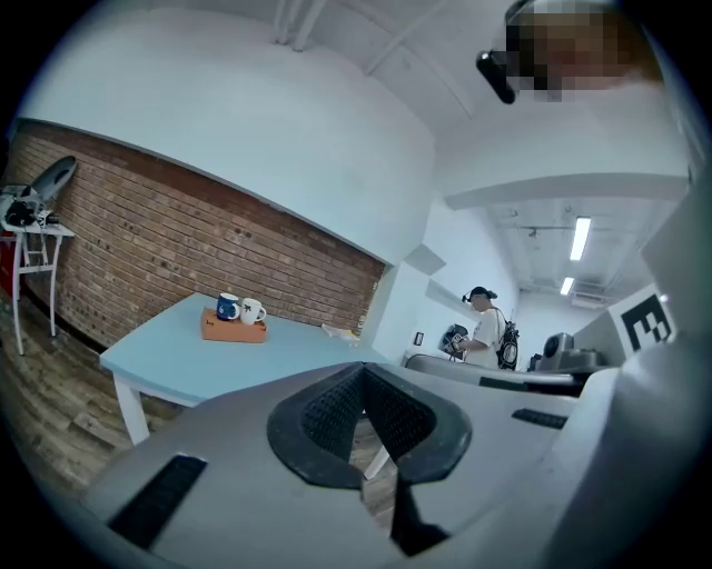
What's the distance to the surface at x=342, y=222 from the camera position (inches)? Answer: Roughly 41.8 in from the viewpoint.
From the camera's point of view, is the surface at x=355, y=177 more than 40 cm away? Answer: yes
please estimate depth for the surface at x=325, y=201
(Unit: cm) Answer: Close to 98.4 cm.
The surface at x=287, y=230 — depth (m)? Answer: That's 1.018 m.
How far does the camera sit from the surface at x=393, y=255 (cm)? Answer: Roughly 130.3 cm.
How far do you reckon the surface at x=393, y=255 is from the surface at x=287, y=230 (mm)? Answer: 799 mm or so.
